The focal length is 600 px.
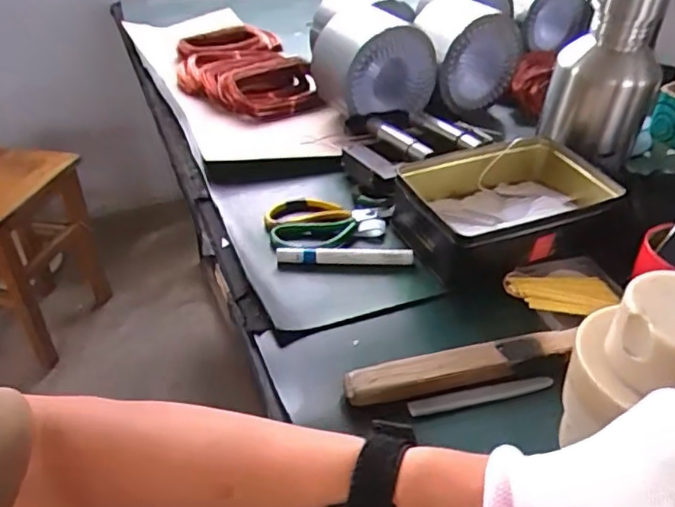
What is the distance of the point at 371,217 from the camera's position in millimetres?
696

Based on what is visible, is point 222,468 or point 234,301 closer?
point 222,468

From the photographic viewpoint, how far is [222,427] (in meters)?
0.316

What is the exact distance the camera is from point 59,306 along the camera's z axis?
1.858 meters

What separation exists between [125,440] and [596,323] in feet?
1.045

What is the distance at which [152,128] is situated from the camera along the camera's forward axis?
73.06 inches

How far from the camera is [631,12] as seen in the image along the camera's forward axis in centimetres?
69.1

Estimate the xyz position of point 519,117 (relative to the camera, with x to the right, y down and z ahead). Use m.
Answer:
(0.307, -0.228, 1.004)

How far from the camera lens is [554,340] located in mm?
532

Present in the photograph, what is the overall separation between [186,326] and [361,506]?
1.595 metres

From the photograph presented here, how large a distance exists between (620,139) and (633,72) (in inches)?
3.25

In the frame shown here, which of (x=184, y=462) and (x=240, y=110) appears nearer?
(x=184, y=462)

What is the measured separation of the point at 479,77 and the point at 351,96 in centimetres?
21.9

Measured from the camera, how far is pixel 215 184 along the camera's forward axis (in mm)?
782

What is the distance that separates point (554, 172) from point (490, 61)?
0.283m

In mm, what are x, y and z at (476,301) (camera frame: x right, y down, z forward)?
(138, 48, 594)

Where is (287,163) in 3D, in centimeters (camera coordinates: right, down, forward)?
(-6.5, -11.8, 78.5)

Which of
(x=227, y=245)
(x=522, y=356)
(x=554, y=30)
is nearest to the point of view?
(x=522, y=356)

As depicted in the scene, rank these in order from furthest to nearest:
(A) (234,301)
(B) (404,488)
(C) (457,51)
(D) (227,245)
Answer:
(C) (457,51) → (D) (227,245) → (A) (234,301) → (B) (404,488)

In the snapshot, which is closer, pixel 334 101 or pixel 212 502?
pixel 212 502

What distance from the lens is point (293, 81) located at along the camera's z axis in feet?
3.315

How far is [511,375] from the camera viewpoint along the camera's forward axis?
0.516m

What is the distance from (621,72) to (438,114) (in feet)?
0.820
